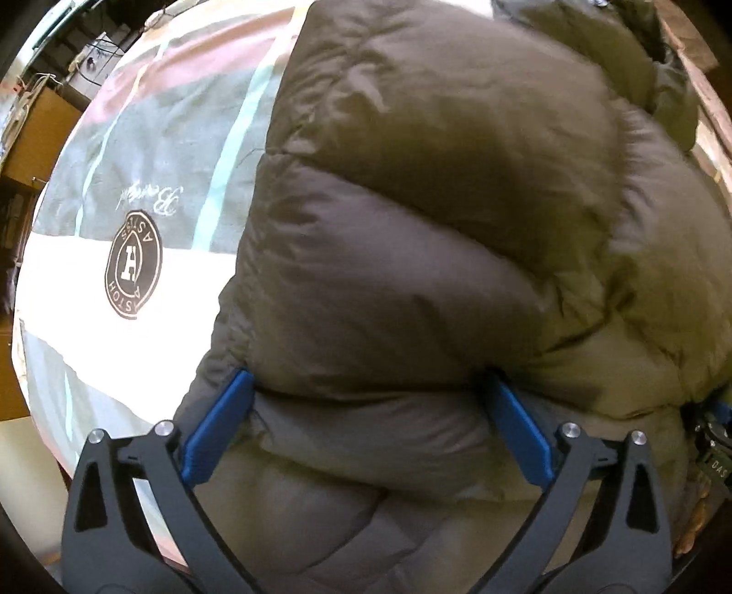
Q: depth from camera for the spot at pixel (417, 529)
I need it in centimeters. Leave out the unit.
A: 10.1
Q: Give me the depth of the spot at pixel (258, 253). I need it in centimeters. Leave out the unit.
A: 10.1
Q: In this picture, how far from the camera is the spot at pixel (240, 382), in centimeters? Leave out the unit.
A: 9.6
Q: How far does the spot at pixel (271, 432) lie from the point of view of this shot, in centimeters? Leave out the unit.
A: 10.0
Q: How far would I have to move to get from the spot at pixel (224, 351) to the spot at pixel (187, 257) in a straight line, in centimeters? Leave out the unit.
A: 8.3
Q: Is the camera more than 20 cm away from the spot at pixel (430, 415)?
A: No.
